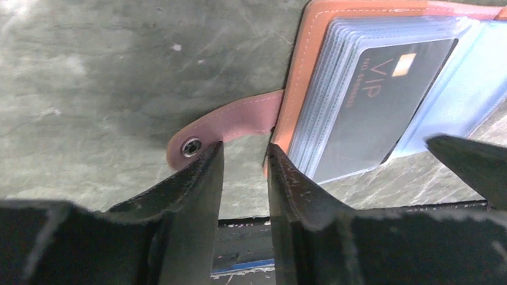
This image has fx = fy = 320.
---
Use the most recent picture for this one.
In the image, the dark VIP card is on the right.
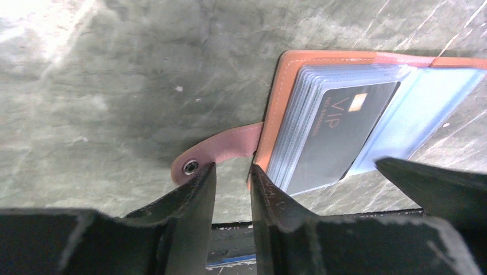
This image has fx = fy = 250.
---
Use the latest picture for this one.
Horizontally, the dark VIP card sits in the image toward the right.
